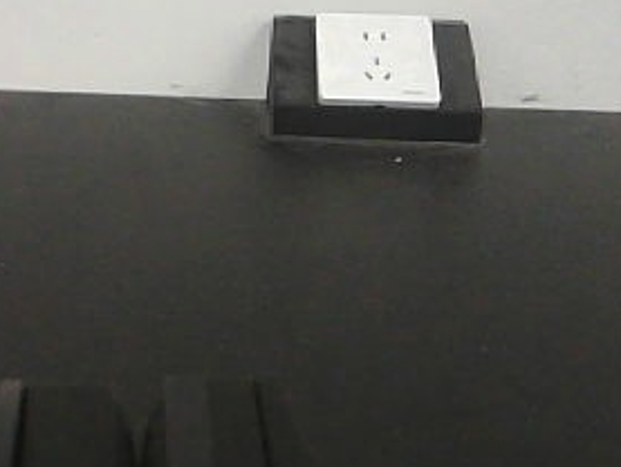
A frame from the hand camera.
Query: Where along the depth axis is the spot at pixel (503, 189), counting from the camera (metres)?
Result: 0.719
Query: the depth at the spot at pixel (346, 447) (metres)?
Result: 0.444
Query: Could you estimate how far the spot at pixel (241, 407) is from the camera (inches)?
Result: 4.4
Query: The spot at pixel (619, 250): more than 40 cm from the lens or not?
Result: Yep.
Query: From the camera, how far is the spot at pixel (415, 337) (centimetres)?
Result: 53.2
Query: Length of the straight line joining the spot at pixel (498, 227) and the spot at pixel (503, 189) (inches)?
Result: 2.5
